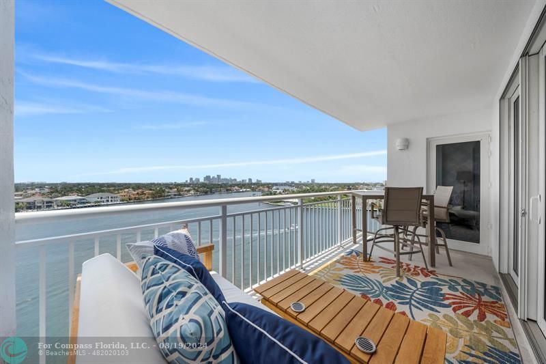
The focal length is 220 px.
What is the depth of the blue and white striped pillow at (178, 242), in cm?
136.7
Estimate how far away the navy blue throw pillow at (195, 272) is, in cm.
93.4
